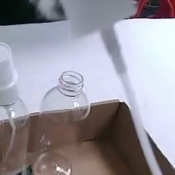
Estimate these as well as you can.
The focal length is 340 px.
the point at (141, 36) depth (from camera) (cm) = 46.2
depth of the point at (45, 71) (cm) = 37.3
range the point at (29, 95) to the point at (141, 40) (cm) = 18.2
the point at (141, 40) z-depth (cm) = 45.5
true distance the point at (63, 169) to the point at (130, 81) (cm) = 14.3
3D dist the point at (45, 71) to the point at (141, 36) (cm) = 15.4
the point at (29, 95) depth (from camera) (cm) = 34.5
